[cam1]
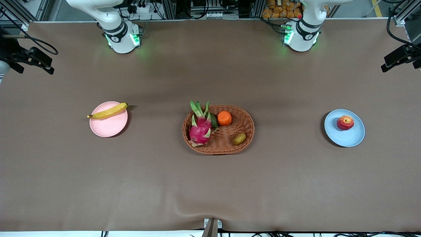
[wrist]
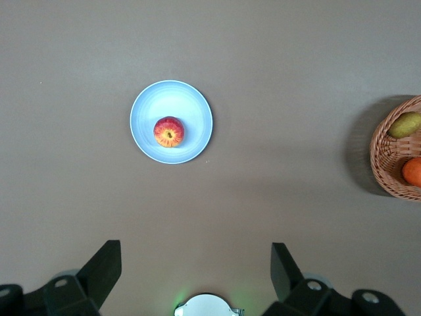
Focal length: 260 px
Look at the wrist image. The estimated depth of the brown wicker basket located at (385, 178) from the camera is 594 mm.
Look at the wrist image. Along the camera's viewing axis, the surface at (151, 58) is 605 mm out.
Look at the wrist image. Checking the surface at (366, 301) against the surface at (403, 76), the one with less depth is the surface at (366, 301).
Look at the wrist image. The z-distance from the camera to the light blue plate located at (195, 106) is 616 mm.
